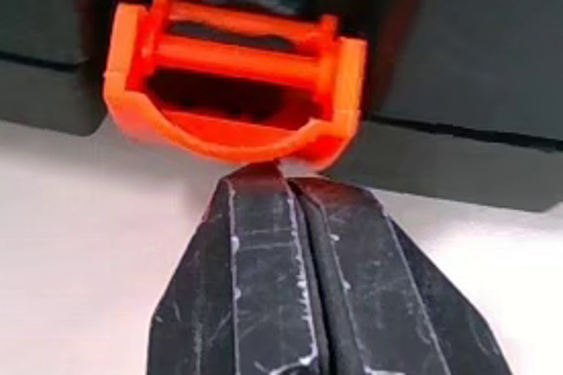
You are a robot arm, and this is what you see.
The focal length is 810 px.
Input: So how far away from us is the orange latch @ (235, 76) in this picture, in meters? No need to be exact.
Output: 0.08
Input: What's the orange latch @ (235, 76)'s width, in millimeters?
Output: 15
